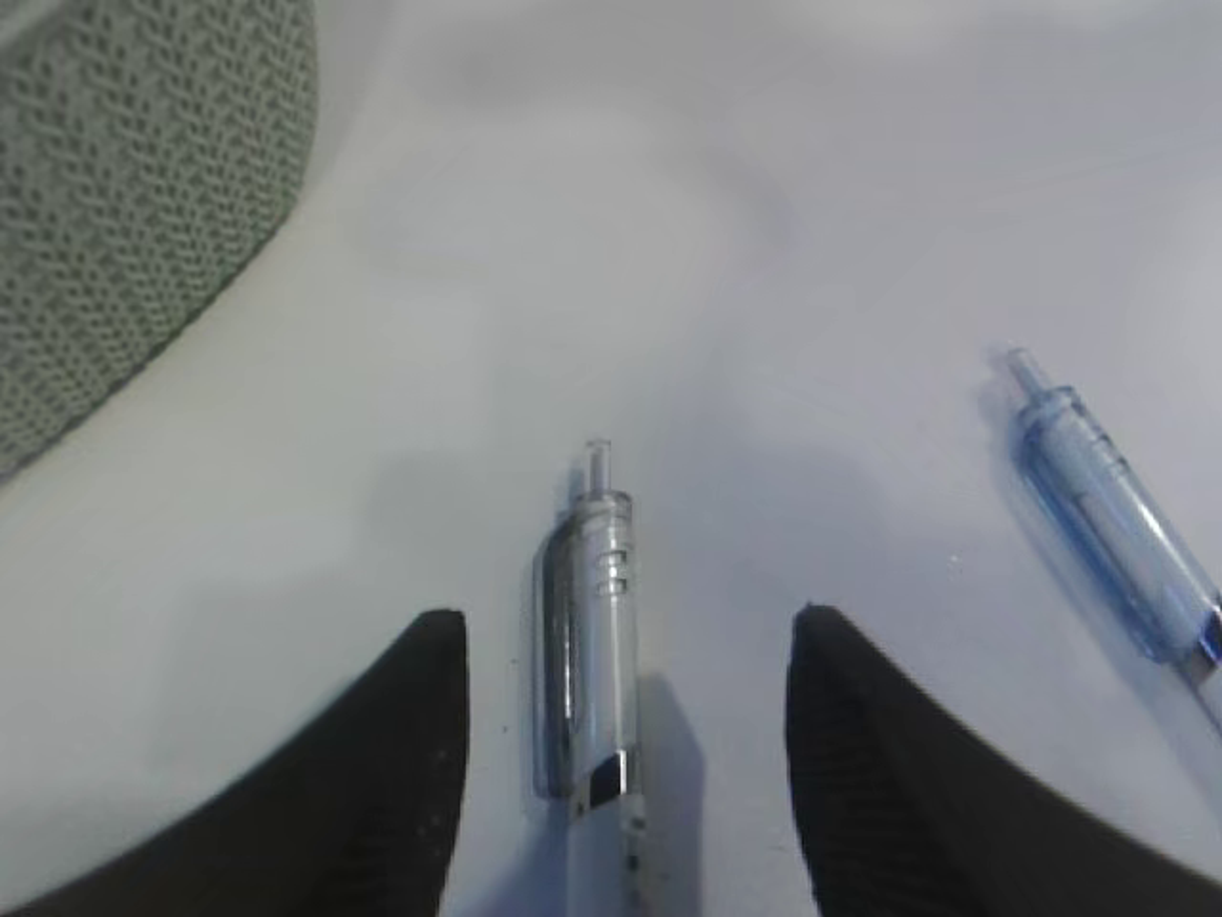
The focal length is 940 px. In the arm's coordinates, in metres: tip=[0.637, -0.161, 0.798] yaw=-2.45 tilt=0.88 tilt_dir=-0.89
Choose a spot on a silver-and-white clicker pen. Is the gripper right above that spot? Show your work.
Silver-and-white clicker pen: at (587, 746)
Spot straight below the gripper: (625, 719)
Error right in the image: about -0.006 m
Error up in the image: about -0.004 m
Image right, in the arm's axes = (cos(yaw), sin(yaw)) = (cos(-2.45), sin(-2.45)) = (-0.770, -0.638)
Image up, in the arm's axes = (-sin(yaw), cos(yaw)) = (0.638, -0.770)
Move = error right * image right + error up * image up = -0.006 * (-0.770, -0.638) + (-0.004) * (0.638, -0.770) = (0.002, 0.007) m
Goal = tip + move = (0.637, -0.161) + (0.002, 0.007) = (0.639, -0.154) m
Length of the move = sqrt(0.002^2 + 0.007^2) = 0.007 m
Lined up (within 0.02 m)? 0.007 < 0.02, so yes
